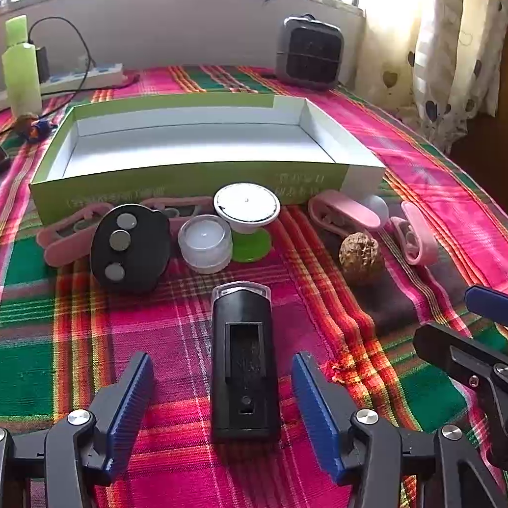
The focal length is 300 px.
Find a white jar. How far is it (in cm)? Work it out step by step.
Pixel: (204, 242)
Edges: (201, 215), (210, 274)
Size in pixels = sqrt((210 - 201)**2 + (274 - 215)**2) = 60 px
Actual size ~ 3.2 cm
Distance from the camera = focal length * actual size / size in pixels = 300 * 3.2 / 60 = 16.0 cm
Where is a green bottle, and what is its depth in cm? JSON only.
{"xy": [21, 69], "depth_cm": 25.2}
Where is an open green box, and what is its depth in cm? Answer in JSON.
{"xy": [192, 182], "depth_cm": 17.0}
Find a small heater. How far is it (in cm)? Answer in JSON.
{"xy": [309, 52], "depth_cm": 38.8}
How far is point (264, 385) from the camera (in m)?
0.104
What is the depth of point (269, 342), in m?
0.114
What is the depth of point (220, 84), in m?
0.400
